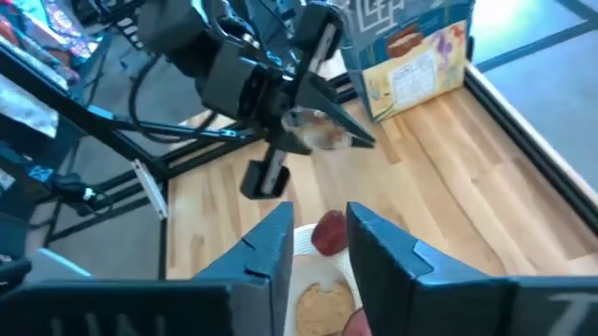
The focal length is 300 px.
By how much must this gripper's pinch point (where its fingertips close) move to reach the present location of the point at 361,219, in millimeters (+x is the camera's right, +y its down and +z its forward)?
(8, -3, -21)

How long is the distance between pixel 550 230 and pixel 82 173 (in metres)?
2.939

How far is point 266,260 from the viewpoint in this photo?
2.57 inches

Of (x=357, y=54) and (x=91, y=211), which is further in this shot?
(x=91, y=211)

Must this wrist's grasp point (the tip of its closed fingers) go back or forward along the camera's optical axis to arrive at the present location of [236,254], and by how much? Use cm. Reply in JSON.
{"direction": "back", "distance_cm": 4.1}

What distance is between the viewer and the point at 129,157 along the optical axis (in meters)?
0.696

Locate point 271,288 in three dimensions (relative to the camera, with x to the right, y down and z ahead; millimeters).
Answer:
(-5, 25, 62)

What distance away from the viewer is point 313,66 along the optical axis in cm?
27.1

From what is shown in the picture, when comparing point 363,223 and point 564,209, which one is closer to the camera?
point 363,223

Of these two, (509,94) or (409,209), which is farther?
(509,94)

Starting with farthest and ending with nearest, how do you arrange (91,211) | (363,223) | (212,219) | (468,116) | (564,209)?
(91,211), (212,219), (468,116), (564,209), (363,223)

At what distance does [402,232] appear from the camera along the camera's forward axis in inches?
3.14

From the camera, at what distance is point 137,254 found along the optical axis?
1.801m

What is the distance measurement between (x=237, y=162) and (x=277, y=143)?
1.565 ft

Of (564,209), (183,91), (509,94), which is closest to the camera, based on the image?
(564,209)

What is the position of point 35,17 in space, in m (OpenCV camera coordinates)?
(-2.379, -1.369, 2.745)

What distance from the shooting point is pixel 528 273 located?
43.0 centimetres

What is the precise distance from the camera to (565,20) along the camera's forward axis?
1.578 m

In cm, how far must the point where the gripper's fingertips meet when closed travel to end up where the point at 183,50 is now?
22.4

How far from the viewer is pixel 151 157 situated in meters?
0.737

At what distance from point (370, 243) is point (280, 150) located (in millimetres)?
214

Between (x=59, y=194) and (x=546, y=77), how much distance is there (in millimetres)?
2000

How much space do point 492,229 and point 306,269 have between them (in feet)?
1.013

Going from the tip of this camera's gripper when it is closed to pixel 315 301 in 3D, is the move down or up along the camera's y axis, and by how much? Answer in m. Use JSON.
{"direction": "down", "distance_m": 0.203}

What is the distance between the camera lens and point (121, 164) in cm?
232.6

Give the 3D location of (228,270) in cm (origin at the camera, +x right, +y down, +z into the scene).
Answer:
(-1.4, 2.1, 6.1)

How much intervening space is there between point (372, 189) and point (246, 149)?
1.088ft
